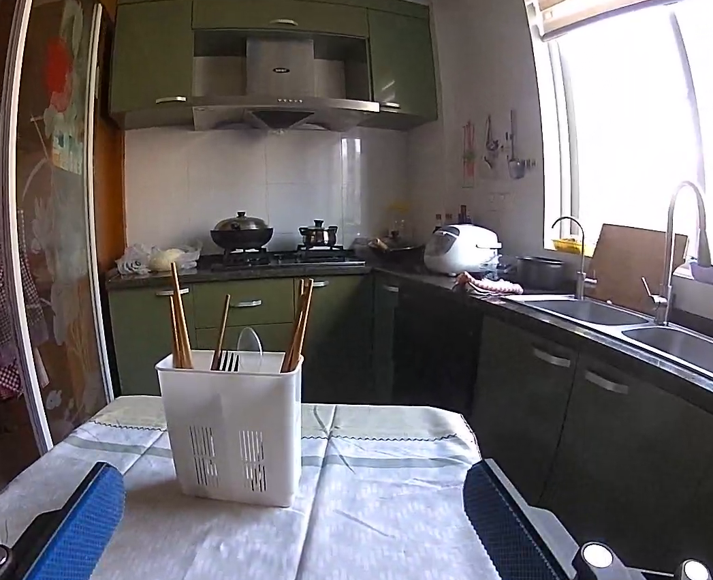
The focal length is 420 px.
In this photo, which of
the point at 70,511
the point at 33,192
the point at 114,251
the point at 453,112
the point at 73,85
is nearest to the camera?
the point at 70,511

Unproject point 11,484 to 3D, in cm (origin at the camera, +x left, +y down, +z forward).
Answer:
(42.7, 23.2, 35.0)

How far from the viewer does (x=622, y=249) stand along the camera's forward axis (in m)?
1.268

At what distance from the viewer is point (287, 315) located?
195.2cm

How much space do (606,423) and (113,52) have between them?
7.972 ft

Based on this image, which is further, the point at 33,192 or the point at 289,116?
the point at 289,116

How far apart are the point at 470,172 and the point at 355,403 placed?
136.6 centimetres

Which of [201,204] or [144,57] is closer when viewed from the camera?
[144,57]

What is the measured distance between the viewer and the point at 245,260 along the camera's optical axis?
81.54 inches

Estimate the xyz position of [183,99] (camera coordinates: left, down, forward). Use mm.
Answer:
(789, -958, 1776)

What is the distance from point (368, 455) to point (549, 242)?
4.863 ft

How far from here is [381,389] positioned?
2037 millimetres

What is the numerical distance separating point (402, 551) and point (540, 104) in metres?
1.821

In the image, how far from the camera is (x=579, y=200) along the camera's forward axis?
162.3 centimetres

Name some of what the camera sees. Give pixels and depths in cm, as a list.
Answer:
- white slotted utensil holder (234,426): 37.7 cm

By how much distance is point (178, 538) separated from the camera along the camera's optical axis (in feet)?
1.076

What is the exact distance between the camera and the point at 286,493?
0.392m

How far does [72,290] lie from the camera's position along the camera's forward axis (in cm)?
126.4
